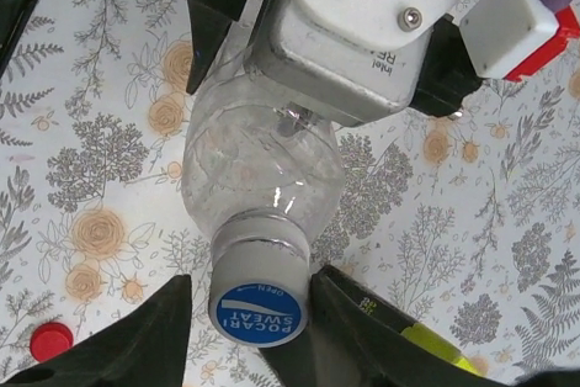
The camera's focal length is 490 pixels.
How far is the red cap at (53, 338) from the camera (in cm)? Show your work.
Physical span: about 3.2 cm
Endpoints: (30, 350), (69, 330)
Span in the image = sqrt((69 - 30)^2 + (350 - 330)^2) = 44 px
Distance from the camera = focal length * physical span / span in the image = 490 * 3.2 / 44 = 35.6 cm
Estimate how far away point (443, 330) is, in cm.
49.4
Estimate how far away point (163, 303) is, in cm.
10.8
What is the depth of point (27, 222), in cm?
36.3
